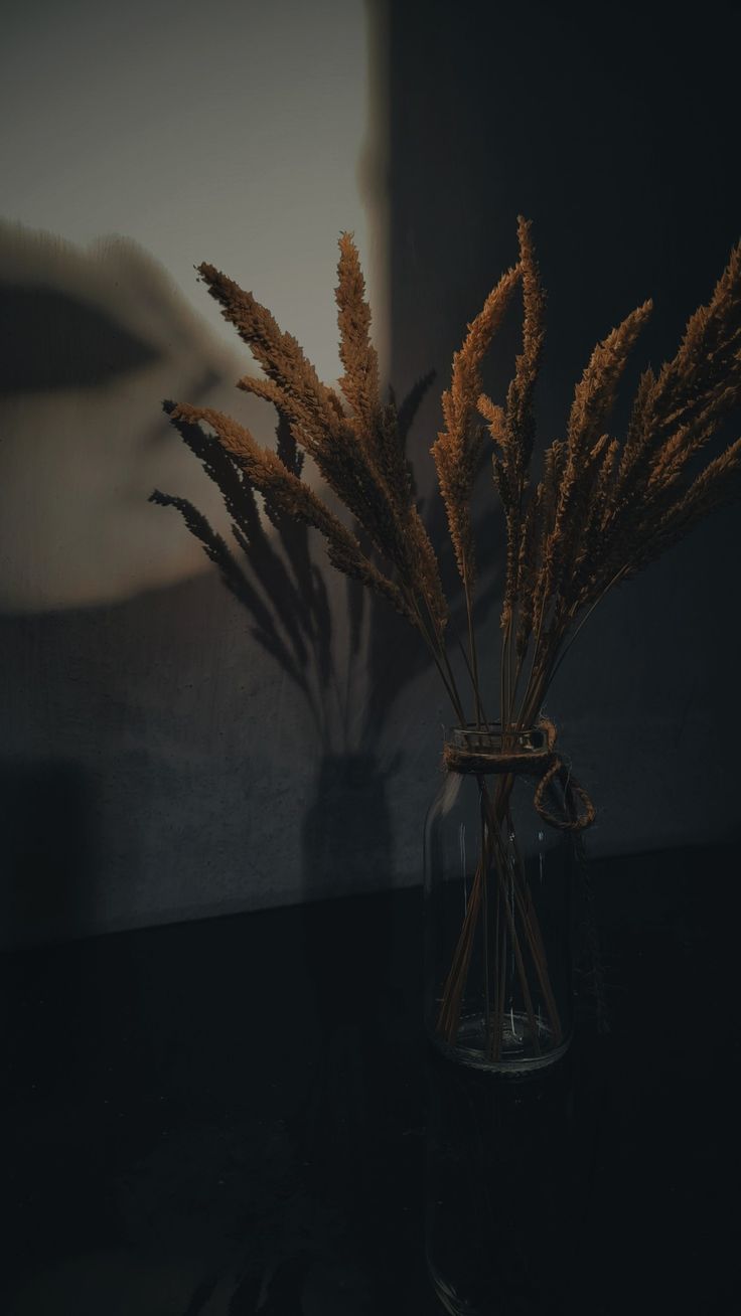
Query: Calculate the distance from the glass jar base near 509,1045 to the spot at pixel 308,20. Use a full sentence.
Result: Measured point to point, the glass jar base near 509,1045 and the spot at pixel 308,20 are 74 cm apart.
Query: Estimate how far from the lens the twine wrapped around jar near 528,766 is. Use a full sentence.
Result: In this image, the depth of the twine wrapped around jar near 528,766 is roughly 81 cm.
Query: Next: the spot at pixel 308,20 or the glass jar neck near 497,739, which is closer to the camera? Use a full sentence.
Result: Looking at the spot at pixel 308,20 and the glass jar neck near 497,739, what sits nearer the lens is the glass jar neck near 497,739.
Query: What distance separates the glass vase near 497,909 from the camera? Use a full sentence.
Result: Measured from the camera, the glass vase near 497,909 is 82 cm away.
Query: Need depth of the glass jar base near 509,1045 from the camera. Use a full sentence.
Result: Looking through the camera, the glass jar base near 509,1045 is about 82 cm away.
